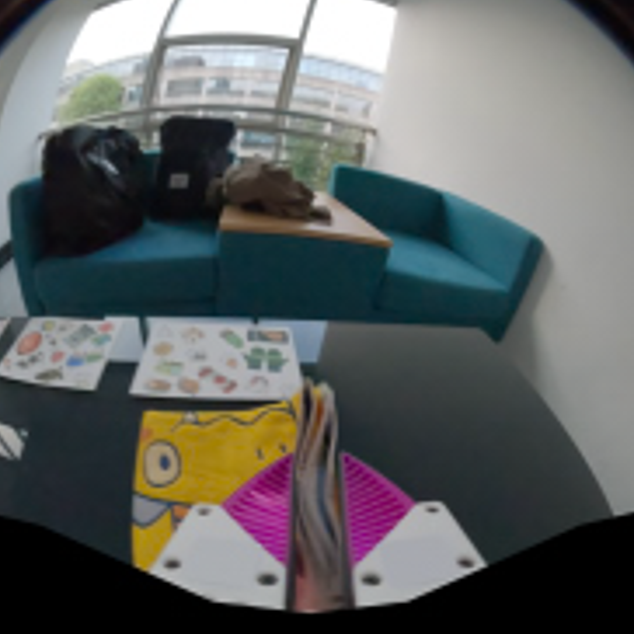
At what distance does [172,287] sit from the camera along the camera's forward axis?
715mm

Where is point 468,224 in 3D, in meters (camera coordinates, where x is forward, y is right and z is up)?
(1.224, 0.689, 0.430)

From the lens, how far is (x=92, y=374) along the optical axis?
0.300m

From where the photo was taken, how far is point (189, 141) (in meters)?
0.923

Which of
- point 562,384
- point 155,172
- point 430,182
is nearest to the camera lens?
point 562,384

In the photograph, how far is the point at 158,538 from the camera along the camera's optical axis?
0.159 metres

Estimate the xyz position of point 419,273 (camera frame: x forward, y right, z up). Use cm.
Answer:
(89.7, 31.6, 13.7)

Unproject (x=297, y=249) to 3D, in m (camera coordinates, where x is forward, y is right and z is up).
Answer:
(0.748, -0.047, 0.170)

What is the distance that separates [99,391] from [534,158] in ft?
4.984

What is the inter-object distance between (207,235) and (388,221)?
889 millimetres

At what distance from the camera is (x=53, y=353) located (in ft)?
1.001

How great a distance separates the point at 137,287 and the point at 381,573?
31.46 inches

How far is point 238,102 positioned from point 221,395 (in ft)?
8.883

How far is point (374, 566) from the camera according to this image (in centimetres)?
6.3

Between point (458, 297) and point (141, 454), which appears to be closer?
point (141, 454)

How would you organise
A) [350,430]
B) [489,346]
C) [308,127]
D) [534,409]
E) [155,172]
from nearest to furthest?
1. [350,430]
2. [534,409]
3. [489,346]
4. [155,172]
5. [308,127]

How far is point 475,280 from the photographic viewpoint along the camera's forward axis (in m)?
1.010

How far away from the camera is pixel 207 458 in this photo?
0.733 feet

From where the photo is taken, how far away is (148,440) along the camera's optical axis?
0.220 m

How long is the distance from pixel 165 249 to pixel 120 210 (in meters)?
0.227

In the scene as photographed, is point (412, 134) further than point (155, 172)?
Yes

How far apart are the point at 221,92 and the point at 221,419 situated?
9.214ft

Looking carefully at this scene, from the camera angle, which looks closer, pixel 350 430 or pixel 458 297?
pixel 350 430
